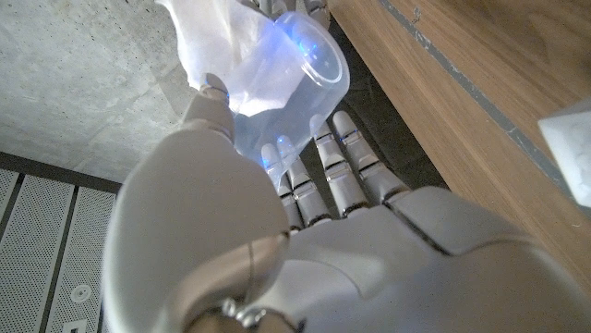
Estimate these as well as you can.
Please report the distance between the lens and point x=521, y=200. Answer in a sentence.
Answer: The camera depth at point x=521, y=200 is 25.2 cm.
Distance of point x=85, y=33 from the lens? Answer in a sentence.
Answer: The distance from the camera to point x=85, y=33 is 66.6 cm.
Determine whether point x=508, y=203 or point x=403, y=43 is closer to the camera. Answer in a sentence.
Answer: Of the two, point x=508, y=203 and point x=403, y=43, the one nearest the camera is point x=508, y=203.
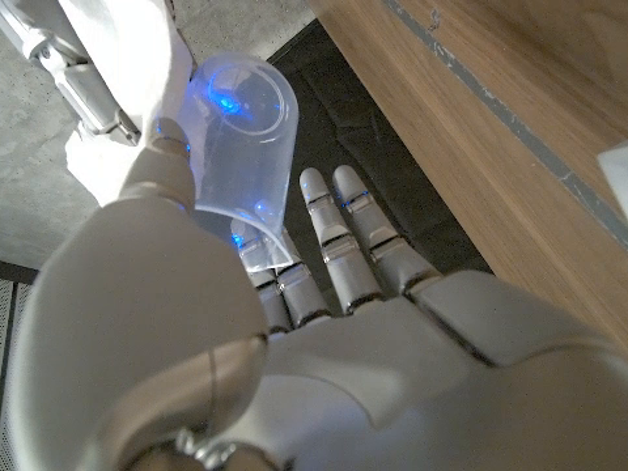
Please report the distance between the lens and point x=495, y=195. Answer in a sentence.
Answer: The camera depth at point x=495, y=195 is 36.6 cm.
Distance of point x=501, y=200 from the lens? Answer in a sentence.
Answer: The distance from the camera to point x=501, y=200 is 35.9 cm.
Determine whether point x=492, y=68 or point x=423, y=107 is closer to the camera. Answer in a sentence.
Answer: Of the two, point x=492, y=68 and point x=423, y=107, the one nearest the camera is point x=492, y=68.
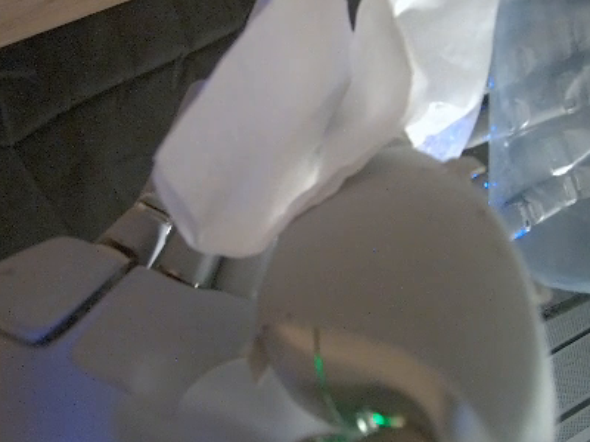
Please report the distance between the lens and point x=571, y=408. Answer in a sentence.
Answer: The camera depth at point x=571, y=408 is 127.7 cm.
Distance of point x=111, y=158 from the lens? Answer in a sentence.
Answer: The distance from the camera to point x=111, y=158 is 45.2 cm.
